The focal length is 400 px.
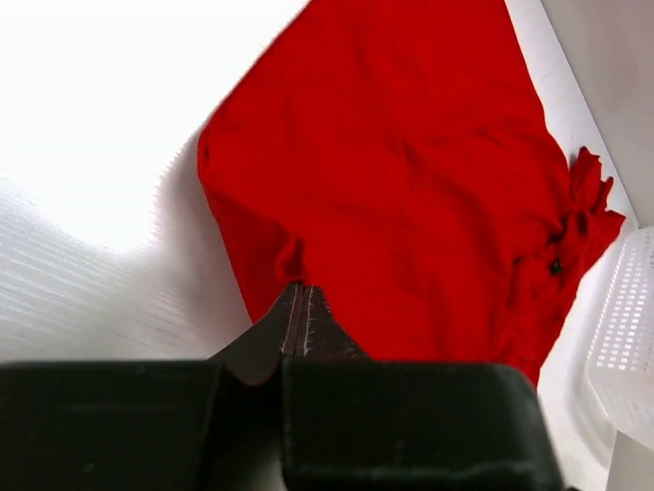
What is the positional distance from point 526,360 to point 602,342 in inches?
9.23

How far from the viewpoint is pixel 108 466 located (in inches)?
1.13

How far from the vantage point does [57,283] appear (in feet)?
0.569

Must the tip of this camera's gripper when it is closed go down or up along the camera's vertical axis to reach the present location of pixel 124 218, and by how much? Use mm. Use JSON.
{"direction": "up", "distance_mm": 31}

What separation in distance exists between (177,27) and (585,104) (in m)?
0.540

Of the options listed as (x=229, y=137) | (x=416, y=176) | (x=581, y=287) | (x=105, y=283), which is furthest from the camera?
(x=581, y=287)

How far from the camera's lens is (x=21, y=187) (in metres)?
0.164

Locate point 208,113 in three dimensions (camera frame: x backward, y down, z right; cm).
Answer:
(-21.2, -7.2, -5.8)

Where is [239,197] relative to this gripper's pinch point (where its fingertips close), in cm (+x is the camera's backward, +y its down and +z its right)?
(-7.0, -4.5, -3.8)

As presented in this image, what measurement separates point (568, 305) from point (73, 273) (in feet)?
1.648

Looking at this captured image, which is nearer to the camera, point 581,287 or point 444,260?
point 444,260

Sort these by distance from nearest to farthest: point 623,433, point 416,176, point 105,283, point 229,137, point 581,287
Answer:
point 105,283
point 229,137
point 416,176
point 581,287
point 623,433

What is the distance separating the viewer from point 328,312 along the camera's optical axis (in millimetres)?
113

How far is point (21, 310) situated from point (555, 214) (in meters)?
0.498

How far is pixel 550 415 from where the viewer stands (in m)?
0.502

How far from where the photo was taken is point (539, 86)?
0.442 metres

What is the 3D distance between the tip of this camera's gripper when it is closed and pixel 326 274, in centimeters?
11.6

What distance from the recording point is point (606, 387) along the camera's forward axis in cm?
56.1

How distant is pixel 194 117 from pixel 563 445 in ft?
2.003

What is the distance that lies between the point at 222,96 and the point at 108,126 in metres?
0.061

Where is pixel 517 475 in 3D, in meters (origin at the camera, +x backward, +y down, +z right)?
(-0.028, 0.016, 0.014)

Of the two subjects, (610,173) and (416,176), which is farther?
(610,173)

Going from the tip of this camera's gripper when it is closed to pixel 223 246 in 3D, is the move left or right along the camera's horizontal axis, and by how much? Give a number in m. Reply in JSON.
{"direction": "left", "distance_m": 0.047}

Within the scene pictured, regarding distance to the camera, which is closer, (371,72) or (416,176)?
(371,72)

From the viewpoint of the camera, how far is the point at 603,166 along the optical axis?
0.575 m

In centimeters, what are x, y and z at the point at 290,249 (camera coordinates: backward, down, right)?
(-21.2, 0.0, -1.5)

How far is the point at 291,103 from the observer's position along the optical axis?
242 mm
